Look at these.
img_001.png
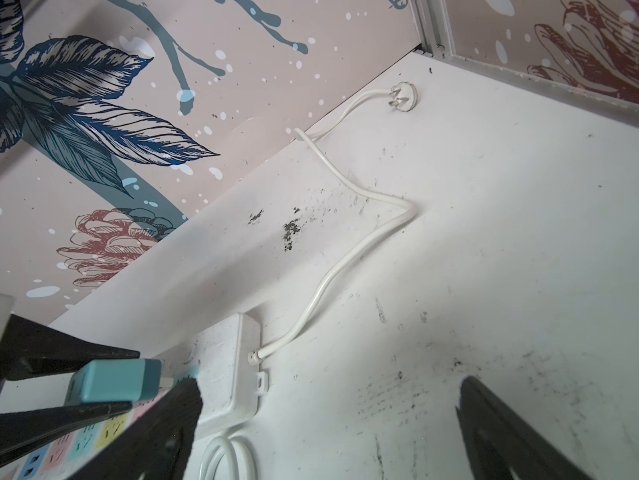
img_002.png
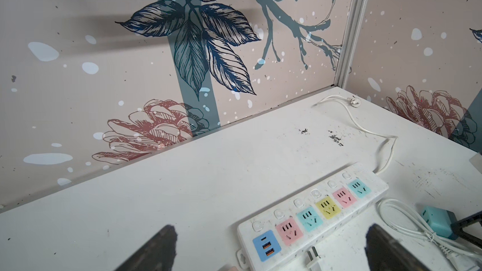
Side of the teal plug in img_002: right.
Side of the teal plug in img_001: left.
